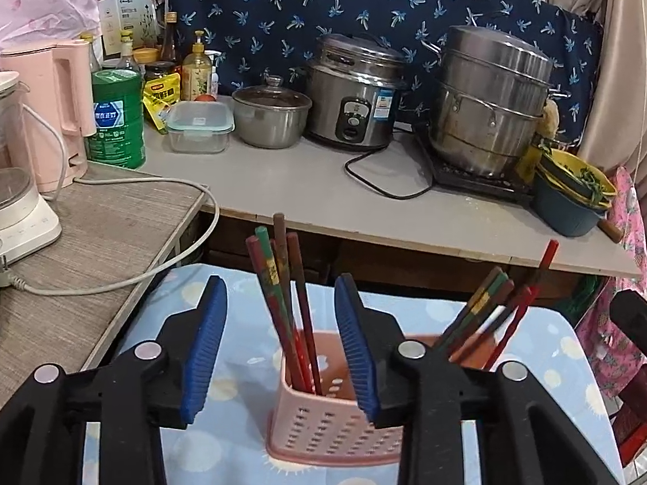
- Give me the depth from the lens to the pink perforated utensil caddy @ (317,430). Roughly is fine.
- 23 cm
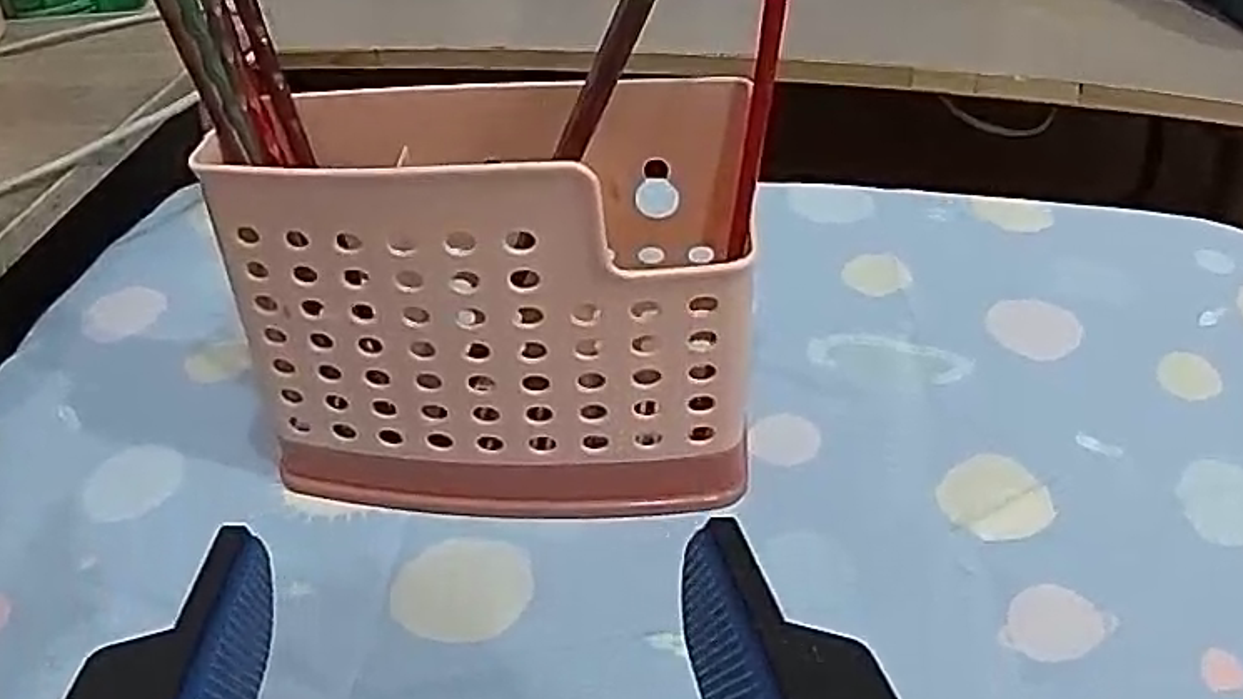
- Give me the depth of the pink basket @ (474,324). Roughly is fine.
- 34 cm
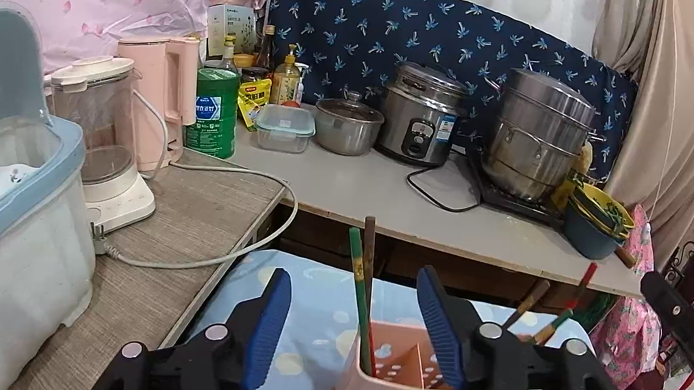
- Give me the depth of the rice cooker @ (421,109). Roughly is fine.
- 75 cm
